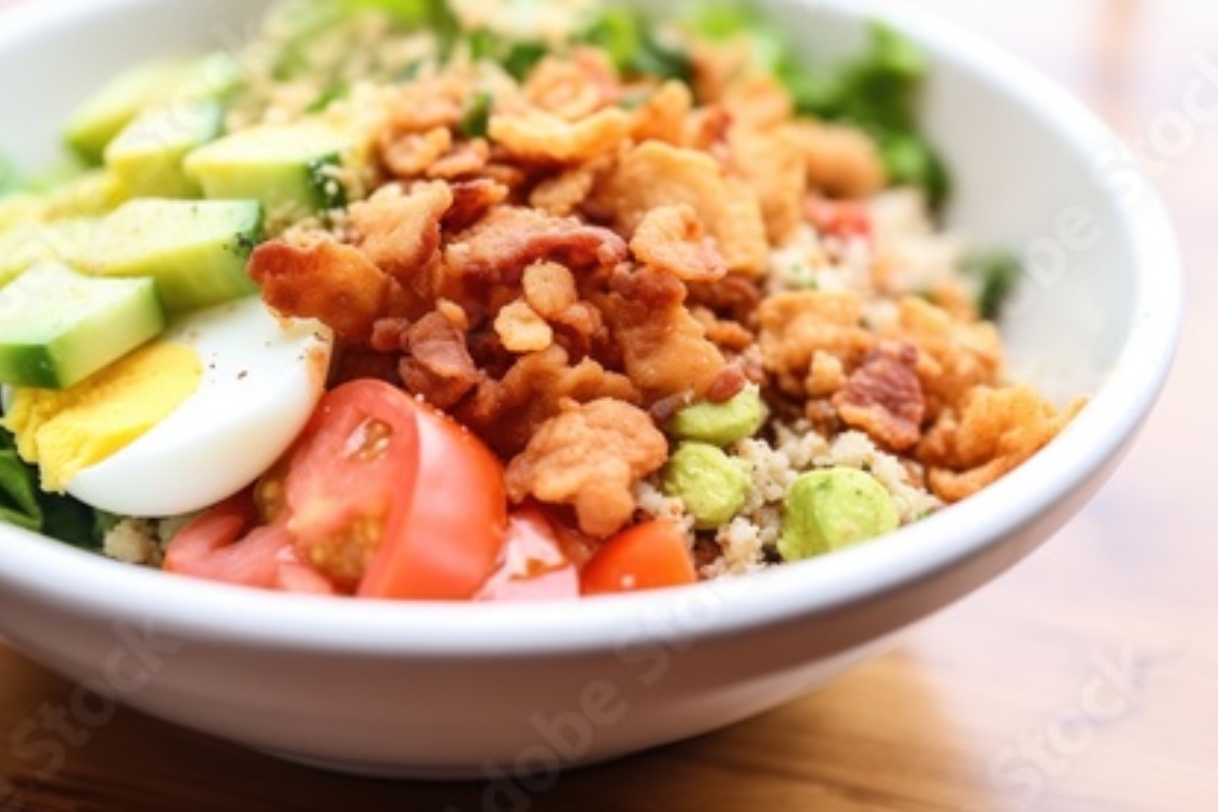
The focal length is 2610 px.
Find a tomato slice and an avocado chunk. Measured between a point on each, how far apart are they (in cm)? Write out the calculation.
Tomato slice: at (395, 495), depth: about 38.9 cm
Avocado chunk: at (48, 328), depth: about 42.6 cm
Difference in the image plane: about 6.4 cm
Depth difference = 42.6 - 38.9 = 3.7 cm
Total distance = sqrt(difference in the image plane^2 + depth difference^2) = sqrt(6.4^2 + 3.7^2) = 7.4 cm
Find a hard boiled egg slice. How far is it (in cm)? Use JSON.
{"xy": [183, 413], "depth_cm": 42.0}
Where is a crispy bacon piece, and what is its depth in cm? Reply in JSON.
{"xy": [528, 245], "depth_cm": 42.6}
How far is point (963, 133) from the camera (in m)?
0.535
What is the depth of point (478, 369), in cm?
42.0
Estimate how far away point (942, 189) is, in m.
0.543
